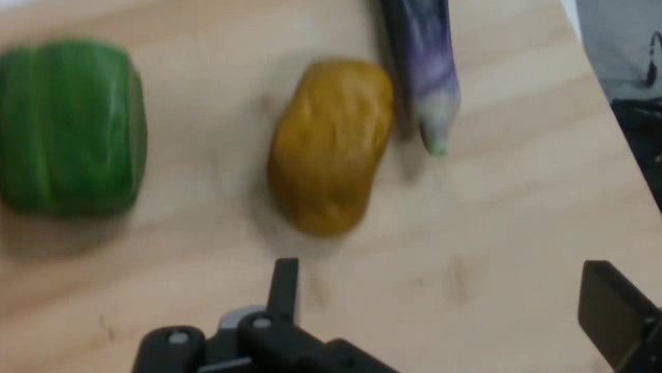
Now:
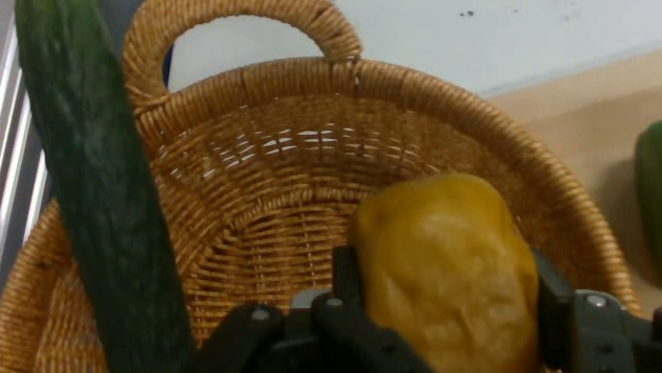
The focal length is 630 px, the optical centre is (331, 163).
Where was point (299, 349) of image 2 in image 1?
moved
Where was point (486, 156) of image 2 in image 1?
out of view
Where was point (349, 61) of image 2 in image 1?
out of view
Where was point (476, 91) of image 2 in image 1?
out of view
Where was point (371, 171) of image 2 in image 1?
out of view
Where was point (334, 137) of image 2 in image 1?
out of view
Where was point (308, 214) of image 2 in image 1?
out of view
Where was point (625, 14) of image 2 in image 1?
out of view
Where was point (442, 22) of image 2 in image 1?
out of view
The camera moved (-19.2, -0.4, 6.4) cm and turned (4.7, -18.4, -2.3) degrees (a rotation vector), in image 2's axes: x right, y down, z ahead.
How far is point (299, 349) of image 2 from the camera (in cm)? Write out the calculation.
Match in image 1: it moved, so can't triangulate
Depth ≈ 13.1 cm
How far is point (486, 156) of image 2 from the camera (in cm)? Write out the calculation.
Match in image 1: out of view, so can't triangulate
Depth ≈ 27.3 cm
